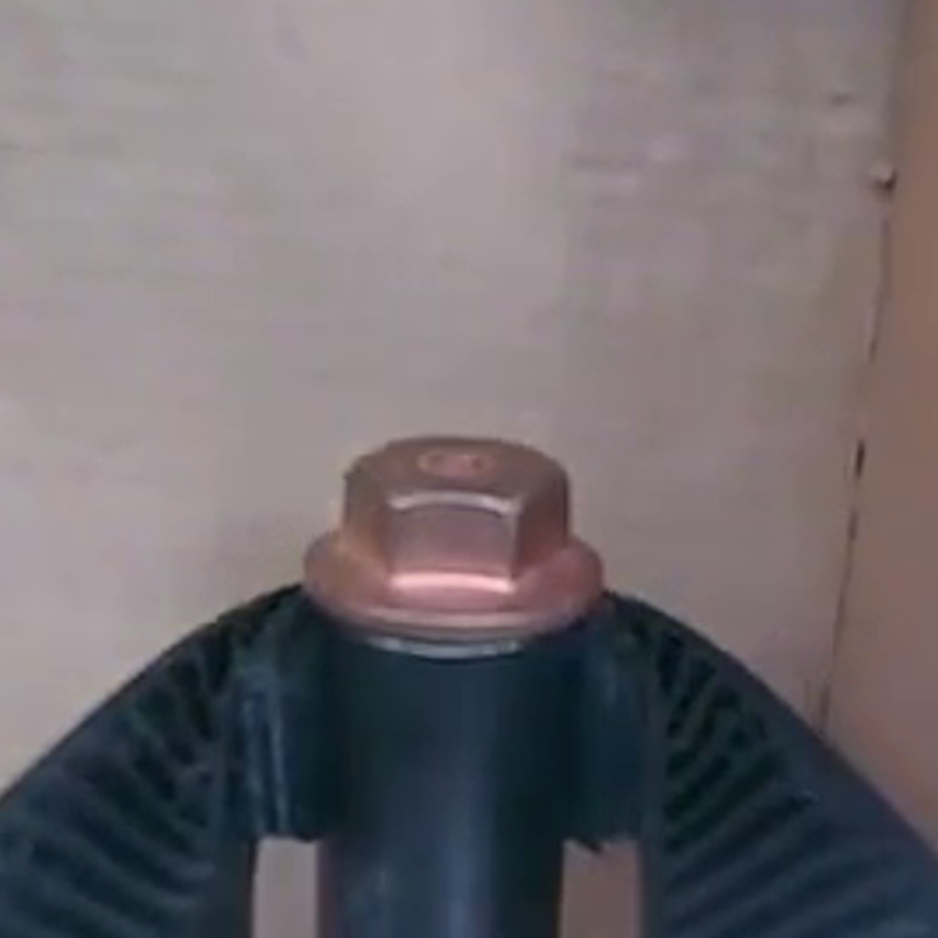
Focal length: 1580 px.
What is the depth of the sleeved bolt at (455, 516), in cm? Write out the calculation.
Physical span ≈ 1.5 cm
Edge pixels: (455, 439), (455, 631)
Apparent span = 631 - 439 = 192 px
Distance = focal length * physical span / apparent span = 1580 * 1.5 / 192 = 12.3 cm
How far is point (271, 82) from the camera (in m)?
0.154
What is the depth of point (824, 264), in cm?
15.3
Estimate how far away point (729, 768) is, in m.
0.104
